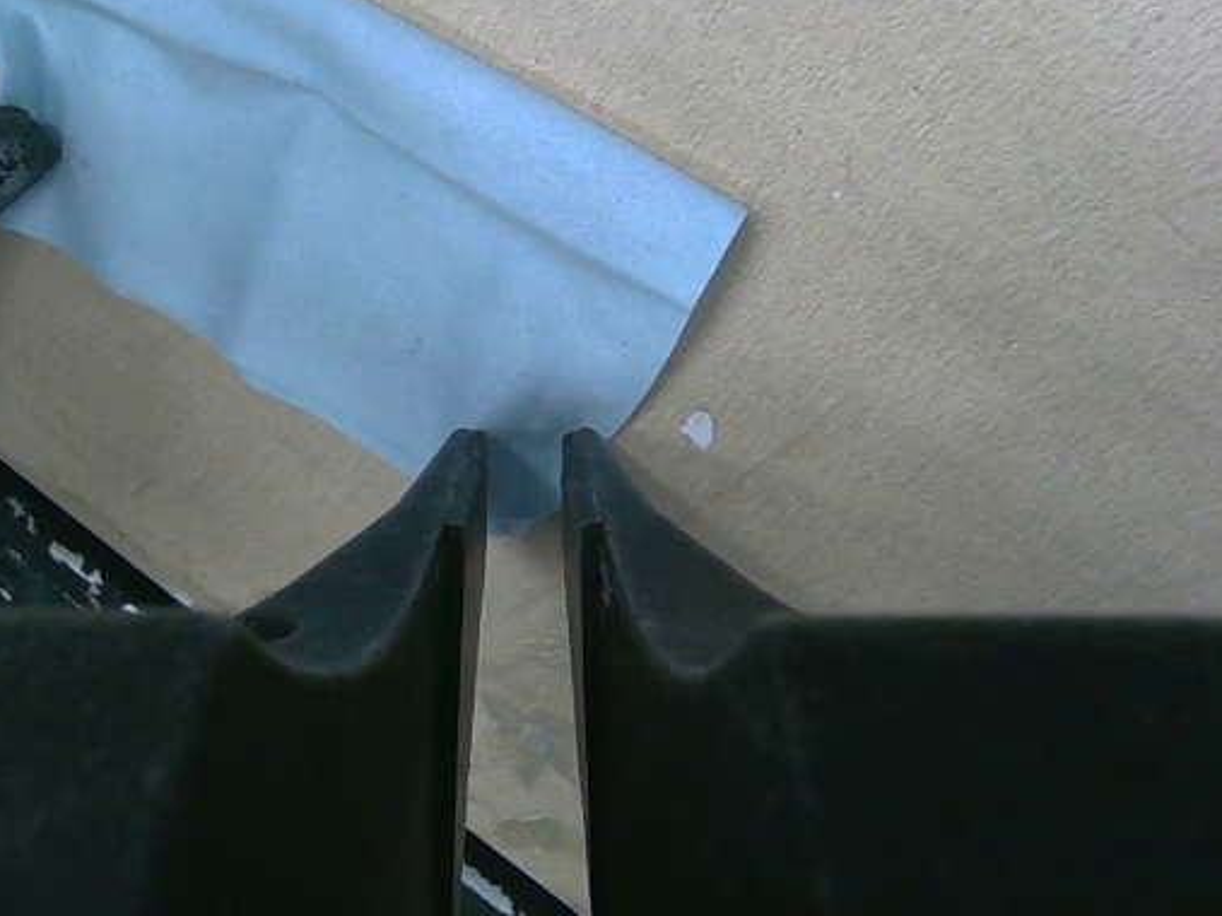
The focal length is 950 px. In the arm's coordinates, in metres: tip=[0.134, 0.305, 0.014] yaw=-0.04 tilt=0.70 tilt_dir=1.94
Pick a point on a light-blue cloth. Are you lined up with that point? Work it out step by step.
Light-blue cloth: at (410, 242)
Spot straight below the gripper: (533, 441)
Error right in the picture ≈ -0.020 m
Error up in the picture ≈ 0.031 m
Picture right, in the arm's axes = (cos(yaw), sin(yaw)) = (cos(-0.04), sin(-0.04)) = (0.999, -0.040)
Picture up, in the arm's axes = (-sin(yaw), cos(yaw)) = (0.040, 0.999)
Move = error right × picture right + error up × picture up = -0.020 × (0.999, -0.040) + 0.031 × (0.040, 0.999) = (-0.019, 0.032) m
New position = tip + move = (0.134, 0.305) + (-0.019, 0.032) = (0.115, 0.337) m
Distance to move = √((-0.019)² + 0.032²) = 0.037 m
Lined up (within 0.02 m)? 0.037 ≥ 0.02, so no
